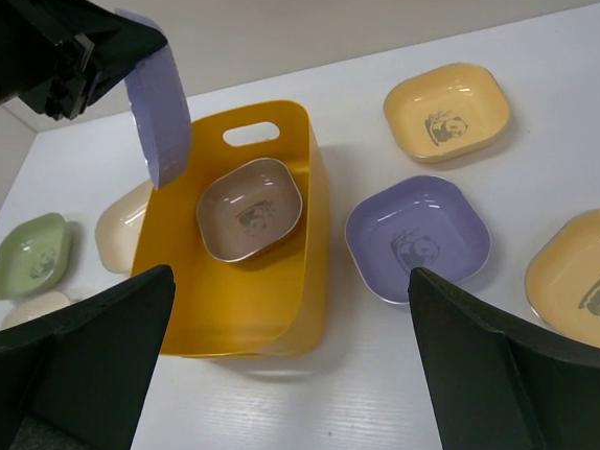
Along the viewing direction, how far away is the bin? Roughly is fine. Don't use digits. Sixteen inches.
Tell me if the spot at 498,42 is beyond 30 inches from the camera. (Y/N) N.
Camera distance of the brown plate? Roughly is fine. Don't use digits. Twenty-three inches.
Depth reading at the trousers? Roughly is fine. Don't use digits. No trousers visible.
the spot at 400,157 further from lens than the spot at 533,217
(Y/N) Y.
